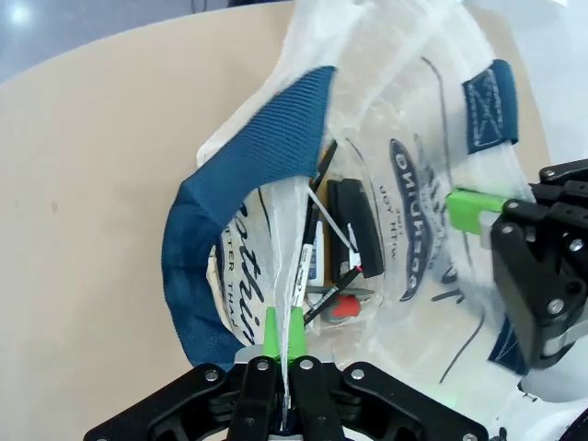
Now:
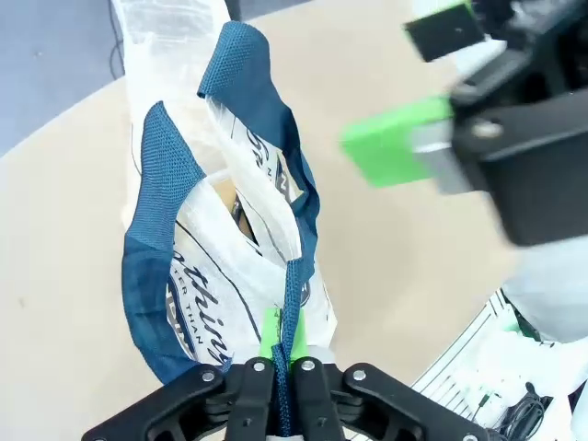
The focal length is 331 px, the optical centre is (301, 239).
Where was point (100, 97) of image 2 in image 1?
[205, 17]
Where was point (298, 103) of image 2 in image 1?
[397, 95]
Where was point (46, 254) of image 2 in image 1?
[97, 158]
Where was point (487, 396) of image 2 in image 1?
hidden
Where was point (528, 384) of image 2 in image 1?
[502, 428]
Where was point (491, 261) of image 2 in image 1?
hidden
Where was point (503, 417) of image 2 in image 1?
out of view
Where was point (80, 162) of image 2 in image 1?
[165, 75]
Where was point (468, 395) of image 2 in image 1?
hidden
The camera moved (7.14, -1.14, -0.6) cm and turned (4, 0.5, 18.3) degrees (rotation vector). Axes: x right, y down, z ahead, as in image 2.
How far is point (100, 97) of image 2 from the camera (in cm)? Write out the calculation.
Same point in image 1: (205, 17)
Lens distortion: too large to triangulate
Estimated depth ≈ 37.8 cm
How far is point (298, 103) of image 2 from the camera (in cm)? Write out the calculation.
Same point in image 1: (397, 95)
Lens distortion: too large to triangulate
Estimated depth ≈ 45.9 cm
